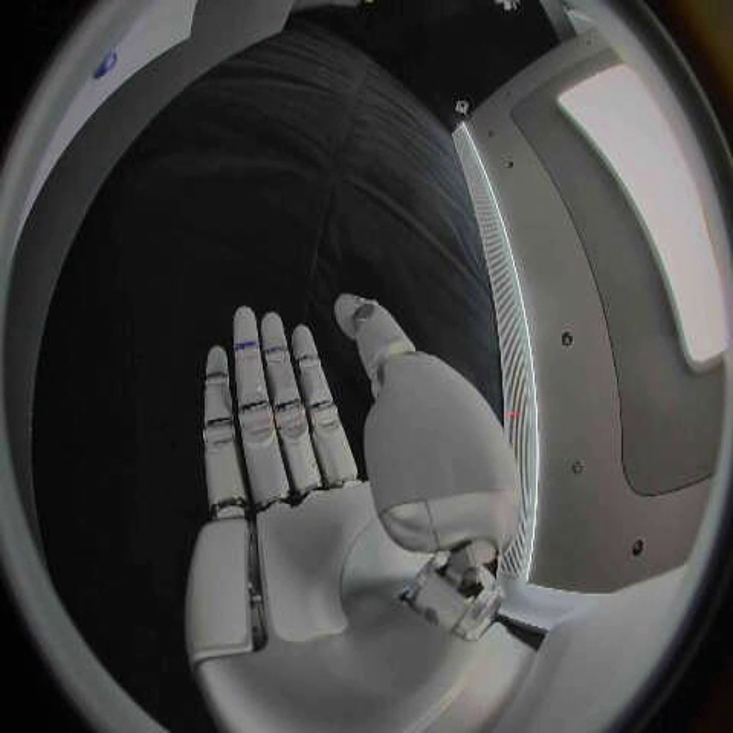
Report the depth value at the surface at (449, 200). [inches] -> Roughly 57.7in from the viewpoint.
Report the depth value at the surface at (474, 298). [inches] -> Roughly 51.3in from the viewpoint.
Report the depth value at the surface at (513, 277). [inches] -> Roughly 55.3in from the viewpoint.
